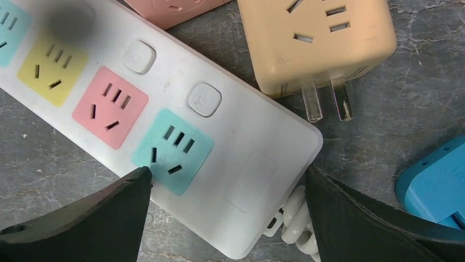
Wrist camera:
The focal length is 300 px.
> Which way, right or left, should you tell someone standing behind the camera and facing the same way to turn so the tan cube adapter is straight ahead? Format: JSON
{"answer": "right"}
> A person stands across from the camera looking straight at it. To that person, is the blue plastic plug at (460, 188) on the right or left side of the tan cube adapter? Format: JSON
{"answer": "left"}
> A vertical line starts at the photo's centre and slides sideways. To cross the white power strip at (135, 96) before reaching a side edge, which way should it slide, left or right? Format: JSON
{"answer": "left"}
> To approach the white power strip from the side away from the blue plastic plug, do I come in from the right or left, in the camera view? Format: JSON
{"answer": "left"}
